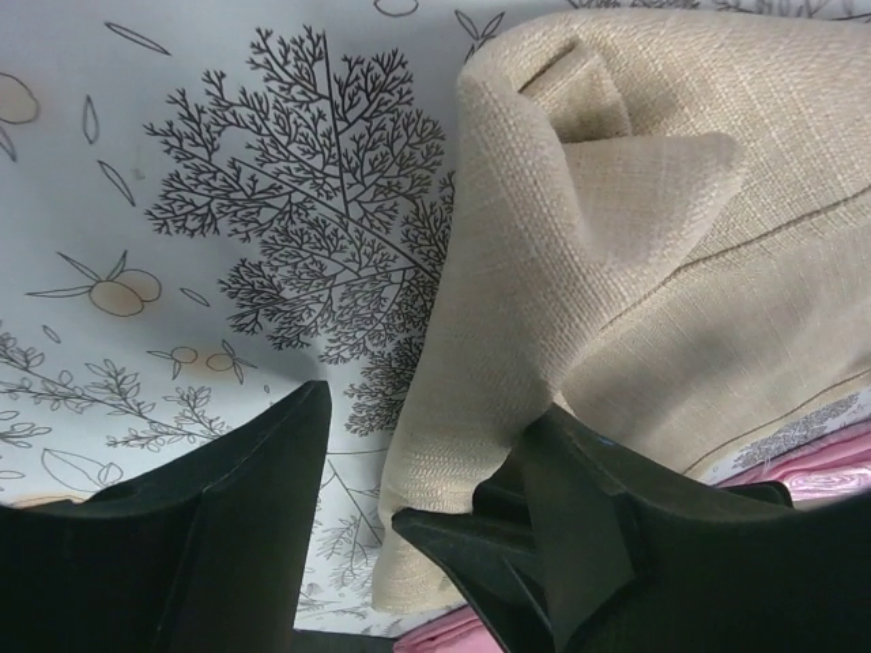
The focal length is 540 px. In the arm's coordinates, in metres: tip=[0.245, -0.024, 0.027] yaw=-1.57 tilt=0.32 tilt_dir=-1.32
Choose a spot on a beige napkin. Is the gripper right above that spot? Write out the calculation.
Beige napkin: at (658, 268)
Where the gripper would land: (419, 395)
Error right in the picture ≈ 0.040 m
Error up in the picture ≈ 0.055 m
Picture right, in the arm's axes = (cos(yaw), sin(yaw)) = (cos(-1.57), sin(-1.57)) = (0.001, -1.000)
Picture up, in the arm's axes = (-sin(yaw), cos(yaw)) = (1.000, 0.001)
Move = error right × picture right + error up × picture up = 0.040 × (0.001, -1.000) + 0.055 × (1.000, 0.001) = (0.055, -0.040) m
Goal = tip + move = (0.245, -0.024) + (0.055, -0.040) = (0.300, -0.064) m
Distance to move = √(0.055² + (-0.040)²) = 0.068 m
Lined up (within 0.02 m)? 0.068 ≥ 0.02, so no
